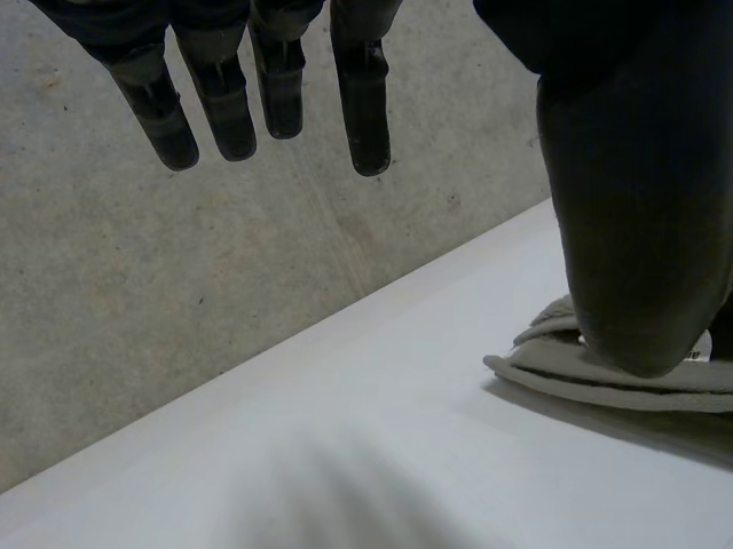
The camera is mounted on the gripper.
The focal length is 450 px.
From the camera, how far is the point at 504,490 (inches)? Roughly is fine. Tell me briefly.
Approximately 8 inches.
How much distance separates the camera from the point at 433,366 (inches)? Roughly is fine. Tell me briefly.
It's about 14 inches away.
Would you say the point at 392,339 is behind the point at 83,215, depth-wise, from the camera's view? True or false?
false
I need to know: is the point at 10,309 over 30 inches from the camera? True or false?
false
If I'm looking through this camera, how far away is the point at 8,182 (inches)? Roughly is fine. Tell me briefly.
The depth is 20 inches.
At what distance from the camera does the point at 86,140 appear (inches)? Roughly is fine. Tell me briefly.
Depth: 21 inches.
